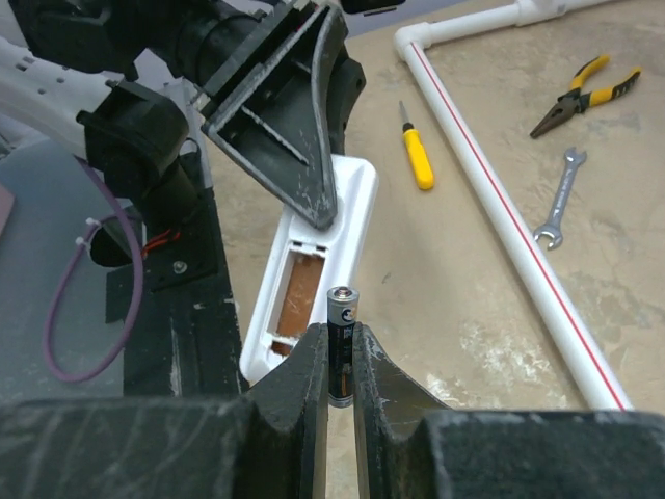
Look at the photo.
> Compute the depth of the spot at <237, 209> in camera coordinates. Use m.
0.503 meters
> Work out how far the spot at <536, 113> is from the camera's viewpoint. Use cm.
50.6 centimeters
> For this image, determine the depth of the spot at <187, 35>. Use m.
0.285 meters
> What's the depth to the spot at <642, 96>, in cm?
49.1 centimeters
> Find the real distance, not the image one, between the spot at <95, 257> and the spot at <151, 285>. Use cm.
9.7 centimeters
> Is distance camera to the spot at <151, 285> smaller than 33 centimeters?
no
